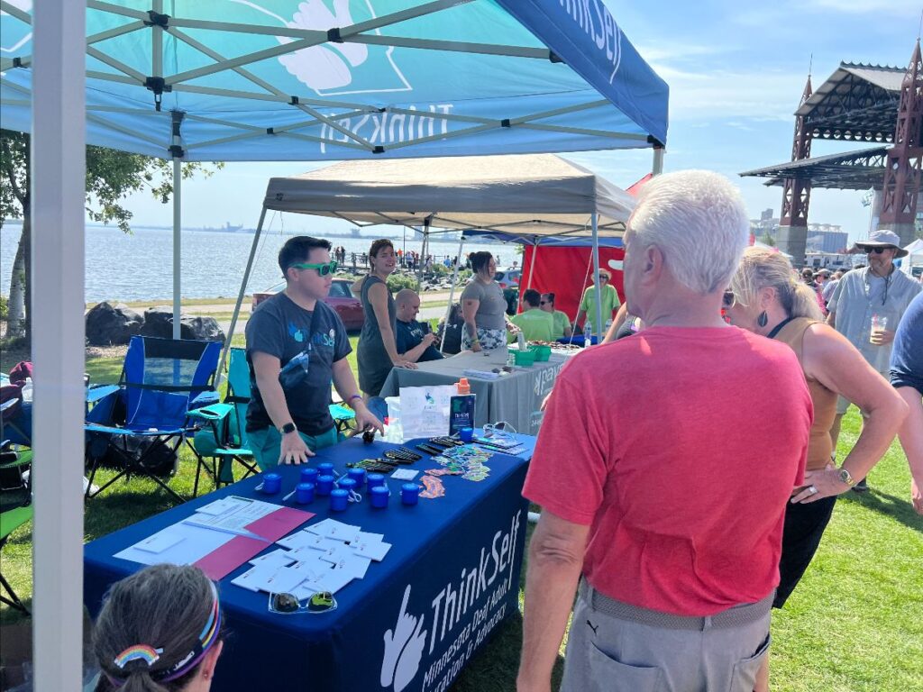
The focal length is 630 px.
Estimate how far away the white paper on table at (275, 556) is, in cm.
172.0
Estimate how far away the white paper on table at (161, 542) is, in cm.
178.1
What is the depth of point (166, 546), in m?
1.77
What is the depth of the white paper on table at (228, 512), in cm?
195.7
